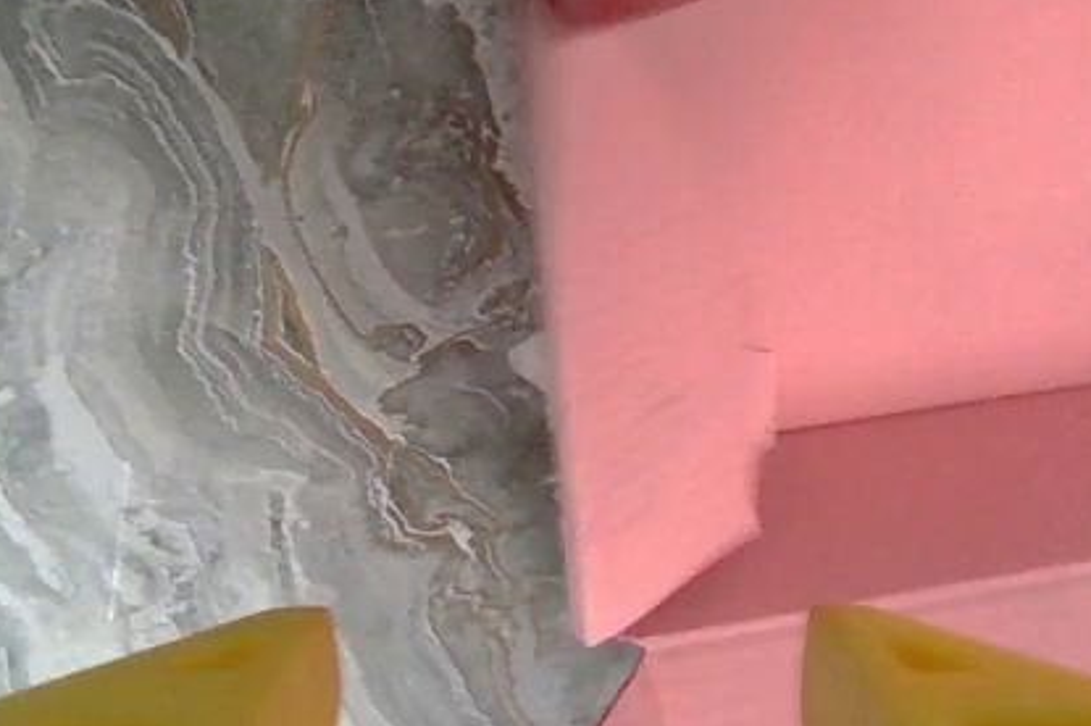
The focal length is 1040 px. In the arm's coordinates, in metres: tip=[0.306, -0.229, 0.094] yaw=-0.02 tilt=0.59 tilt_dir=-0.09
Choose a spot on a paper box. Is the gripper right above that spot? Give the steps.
Paper box: at (958, 214)
Going straight down, the gripper lands at: (266, 301)
Offset right in the image ≈ 0.108 m
Offset up in the image ≈ 0.000 m
Image right, in the arm's axes = (cos(yaw), sin(yaw)) = (cos(-0.02), sin(-0.02)) = (1.000, -0.020)
Image up, in the arm's axes = (-sin(yaw), cos(yaw)) = (0.020, 1.000)
Move = offset right * image right + offset up * image up = 0.108 * (1.000, -0.020) + 0.000 * (0.020, 1.000) = (0.108, -0.002) m
Goal = tip + move = (0.306, -0.229) + (0.108, -0.002) = (0.414, -0.231) m
Length of the move = sqrt(0.108^2 + (-0.002)^2) = 0.108 m
Lined up (within 0.02 m)? 0.108 >= 0.02, so no
